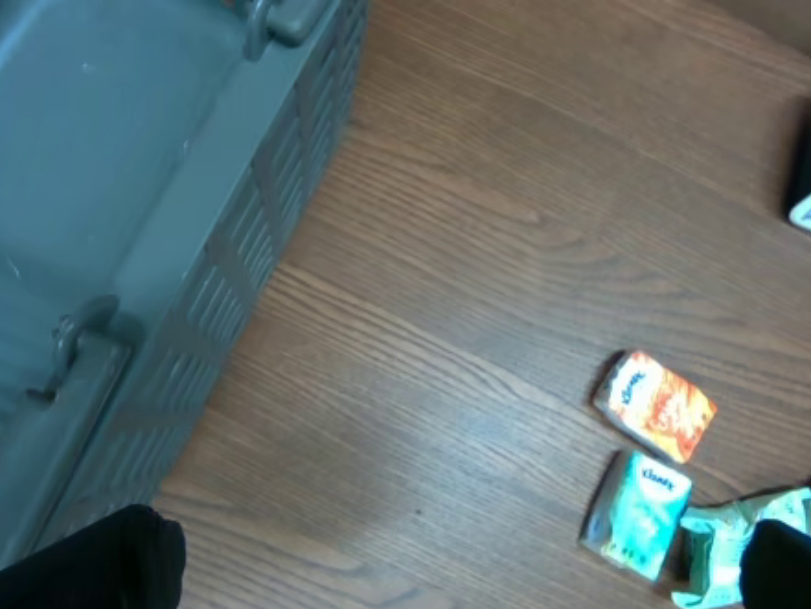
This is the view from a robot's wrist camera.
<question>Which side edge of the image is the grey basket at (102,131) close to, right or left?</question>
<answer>Left.</answer>
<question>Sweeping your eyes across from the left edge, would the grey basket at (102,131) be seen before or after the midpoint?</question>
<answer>Before.</answer>
